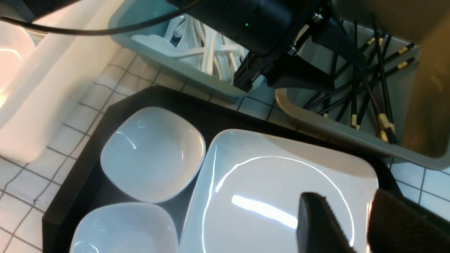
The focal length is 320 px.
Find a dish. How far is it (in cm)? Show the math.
Location: (152, 155)
Opposite edges: (122, 190), (185, 120)
Size in the image = √((185 - 122)² + (190 - 120)²) = 94 px
Actual size ≈ 12.5 cm
Depth = focal length × actual size / size in the image = 320 × 12.5 / 94 = 42.6 cm
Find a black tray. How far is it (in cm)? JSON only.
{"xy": [86, 186], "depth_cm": 41.8}
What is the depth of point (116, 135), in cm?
43.8
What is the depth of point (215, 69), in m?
0.467
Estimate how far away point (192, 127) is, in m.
0.447
